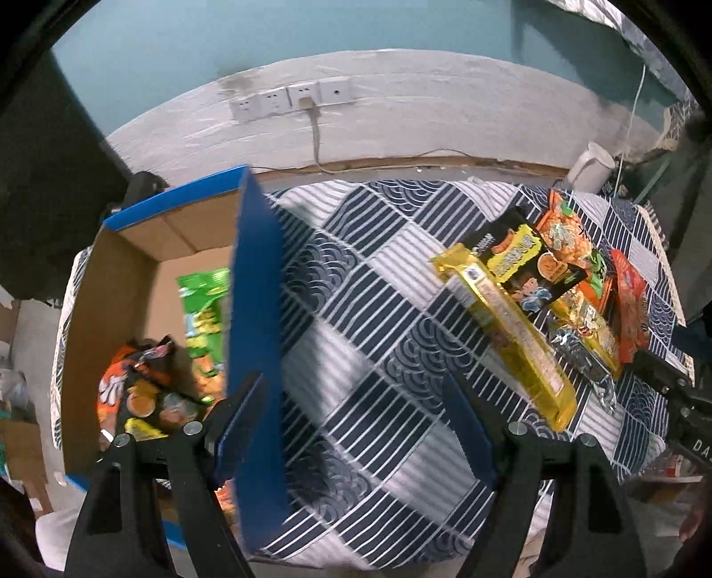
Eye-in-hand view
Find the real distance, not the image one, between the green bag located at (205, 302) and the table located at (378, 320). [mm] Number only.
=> 151
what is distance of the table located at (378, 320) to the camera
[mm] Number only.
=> 247
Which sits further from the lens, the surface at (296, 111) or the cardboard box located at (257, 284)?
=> surface at (296, 111)
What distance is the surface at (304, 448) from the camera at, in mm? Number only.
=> 218
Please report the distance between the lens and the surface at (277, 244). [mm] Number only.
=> 275
